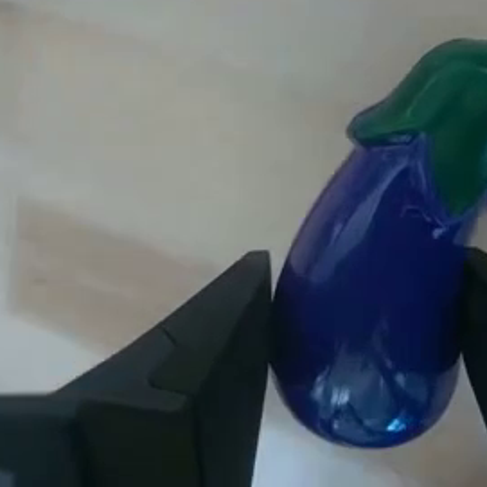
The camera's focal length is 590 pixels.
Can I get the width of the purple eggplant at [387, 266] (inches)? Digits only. 1.0
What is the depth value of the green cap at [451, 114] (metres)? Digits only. 0.086
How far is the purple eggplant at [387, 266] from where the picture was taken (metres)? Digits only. 0.089
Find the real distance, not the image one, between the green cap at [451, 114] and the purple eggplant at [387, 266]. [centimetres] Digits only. 2.5
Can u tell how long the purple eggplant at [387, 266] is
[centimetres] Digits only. 6.6
